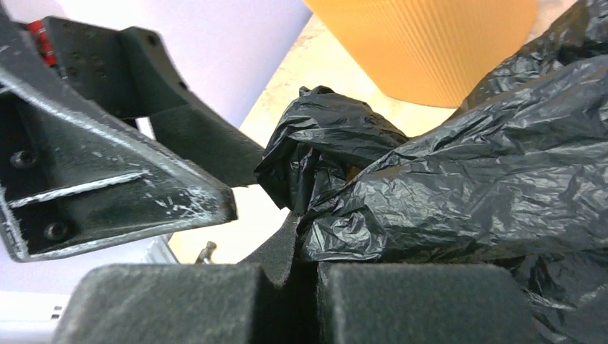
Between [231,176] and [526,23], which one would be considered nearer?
[231,176]

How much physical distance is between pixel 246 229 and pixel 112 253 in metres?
0.372

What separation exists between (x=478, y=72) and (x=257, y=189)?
416 mm

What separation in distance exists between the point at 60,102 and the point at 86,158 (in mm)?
22

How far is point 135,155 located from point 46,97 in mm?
35

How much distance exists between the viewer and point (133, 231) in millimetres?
121

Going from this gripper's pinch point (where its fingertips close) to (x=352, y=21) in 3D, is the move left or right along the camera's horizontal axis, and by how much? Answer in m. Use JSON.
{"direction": "right", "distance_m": 0.052}

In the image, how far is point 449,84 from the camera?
0.391m

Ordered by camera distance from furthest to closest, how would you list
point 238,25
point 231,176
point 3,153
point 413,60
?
point 238,25, point 413,60, point 231,176, point 3,153

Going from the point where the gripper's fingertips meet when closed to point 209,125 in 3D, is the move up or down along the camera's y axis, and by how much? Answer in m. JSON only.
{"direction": "up", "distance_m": 0.055}

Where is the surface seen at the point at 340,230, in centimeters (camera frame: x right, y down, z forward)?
(1.0, 1.7, 9.8)

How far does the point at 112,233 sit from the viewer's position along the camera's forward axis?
12.3cm

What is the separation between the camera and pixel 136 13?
0.596 m

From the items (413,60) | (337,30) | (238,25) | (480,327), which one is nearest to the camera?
(480,327)

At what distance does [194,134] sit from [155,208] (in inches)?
2.69

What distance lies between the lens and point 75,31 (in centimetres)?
15.1

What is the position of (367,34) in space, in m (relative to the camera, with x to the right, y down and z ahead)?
(0.070, -0.171, 0.374)

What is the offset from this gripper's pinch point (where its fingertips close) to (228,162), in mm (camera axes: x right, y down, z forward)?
(-44, -34, 28)

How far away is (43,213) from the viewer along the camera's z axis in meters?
0.124

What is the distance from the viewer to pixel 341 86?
0.595 meters

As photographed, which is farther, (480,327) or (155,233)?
(155,233)

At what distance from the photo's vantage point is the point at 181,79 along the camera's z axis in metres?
0.185

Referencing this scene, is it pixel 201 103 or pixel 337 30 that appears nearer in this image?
pixel 201 103

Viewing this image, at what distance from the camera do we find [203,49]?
69.1 centimetres

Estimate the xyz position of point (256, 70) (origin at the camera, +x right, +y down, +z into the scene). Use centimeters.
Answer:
(-13.5, -26.7, 78.3)

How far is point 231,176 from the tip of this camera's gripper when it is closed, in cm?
5.9

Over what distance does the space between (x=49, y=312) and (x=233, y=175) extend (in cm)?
40.8
